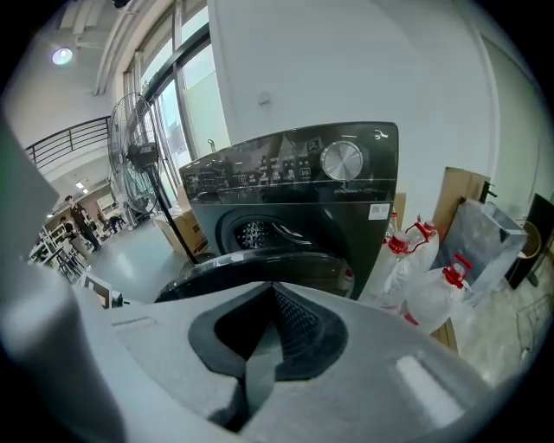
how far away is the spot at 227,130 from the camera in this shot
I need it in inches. ~38.1 inches
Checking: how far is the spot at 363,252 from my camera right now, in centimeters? ~25.9 centimeters
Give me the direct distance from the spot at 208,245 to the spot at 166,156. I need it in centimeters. ~195.7 centimeters
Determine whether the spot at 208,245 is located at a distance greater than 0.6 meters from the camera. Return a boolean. true
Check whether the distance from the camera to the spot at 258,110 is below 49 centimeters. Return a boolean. false
